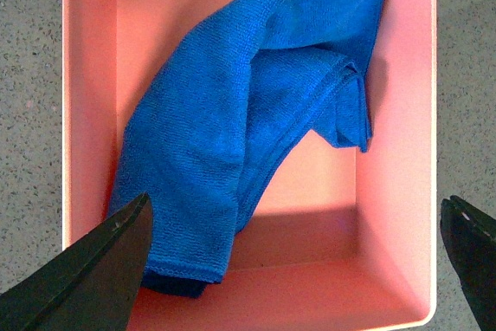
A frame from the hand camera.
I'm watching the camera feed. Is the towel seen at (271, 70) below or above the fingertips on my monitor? Above
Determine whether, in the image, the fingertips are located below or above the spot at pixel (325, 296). Above
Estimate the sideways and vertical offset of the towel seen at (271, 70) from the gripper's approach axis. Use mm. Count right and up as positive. (-2, -30)
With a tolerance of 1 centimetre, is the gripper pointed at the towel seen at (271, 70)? No
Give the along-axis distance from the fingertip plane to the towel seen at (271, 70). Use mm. 186
